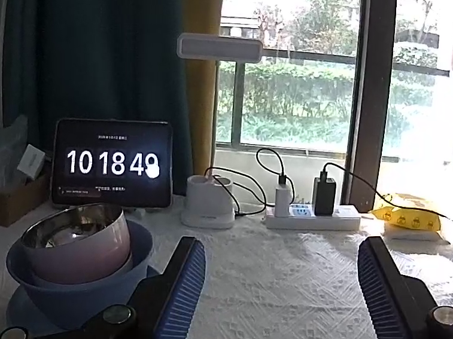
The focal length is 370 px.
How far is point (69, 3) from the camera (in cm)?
63.4
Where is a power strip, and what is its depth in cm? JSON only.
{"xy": [344, 219], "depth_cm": 69.9}
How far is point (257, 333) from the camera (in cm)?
38.8
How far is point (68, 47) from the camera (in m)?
0.66
